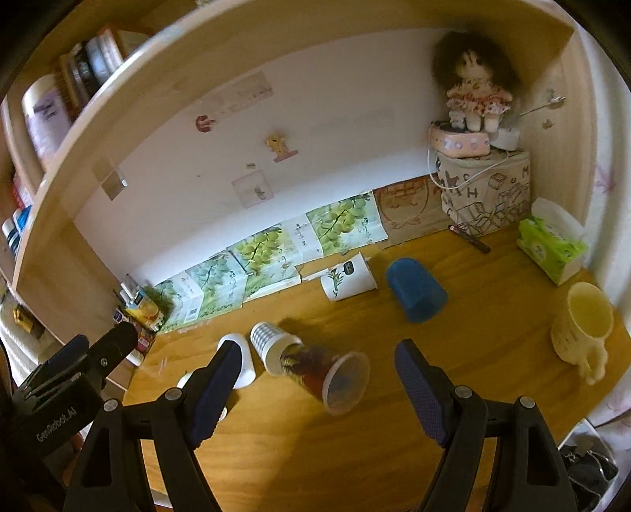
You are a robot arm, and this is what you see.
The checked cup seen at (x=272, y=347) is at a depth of 343 millimeters.
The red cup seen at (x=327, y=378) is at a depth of 262 millimeters.
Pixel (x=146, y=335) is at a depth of 577 millimeters.
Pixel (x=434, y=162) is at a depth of 452 millimeters.
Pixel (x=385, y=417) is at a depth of 275 millimeters.
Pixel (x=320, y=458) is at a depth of 261 millimeters.
